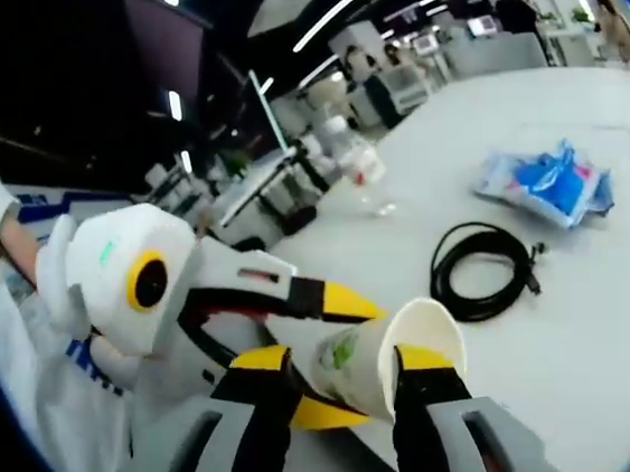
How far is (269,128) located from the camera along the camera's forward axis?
55.0 cm

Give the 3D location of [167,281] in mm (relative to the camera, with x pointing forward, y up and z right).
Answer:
(92, -20, -68)

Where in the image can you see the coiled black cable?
(485, 272)

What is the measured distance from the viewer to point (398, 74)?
207.5 centimetres

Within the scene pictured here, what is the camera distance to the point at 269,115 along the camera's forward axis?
1.747 ft

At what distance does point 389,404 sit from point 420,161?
1.538 ft

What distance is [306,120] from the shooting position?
14.458ft

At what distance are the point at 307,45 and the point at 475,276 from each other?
5.035 metres

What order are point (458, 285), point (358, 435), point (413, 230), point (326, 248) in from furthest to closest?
point (326, 248), point (413, 230), point (458, 285), point (358, 435)

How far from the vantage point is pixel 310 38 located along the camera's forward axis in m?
3.400

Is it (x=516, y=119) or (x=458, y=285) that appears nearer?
(x=458, y=285)

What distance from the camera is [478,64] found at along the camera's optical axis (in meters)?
2.901

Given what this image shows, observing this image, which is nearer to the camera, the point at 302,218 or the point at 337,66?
the point at 302,218

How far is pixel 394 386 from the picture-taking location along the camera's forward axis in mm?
78

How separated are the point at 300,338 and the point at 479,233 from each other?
0.255 m

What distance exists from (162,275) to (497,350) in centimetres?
23.0

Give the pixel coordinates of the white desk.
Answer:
(590, 337)

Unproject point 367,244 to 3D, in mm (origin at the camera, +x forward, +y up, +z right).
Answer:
(355, -13, 80)

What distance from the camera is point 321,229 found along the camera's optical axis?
48.9 centimetres
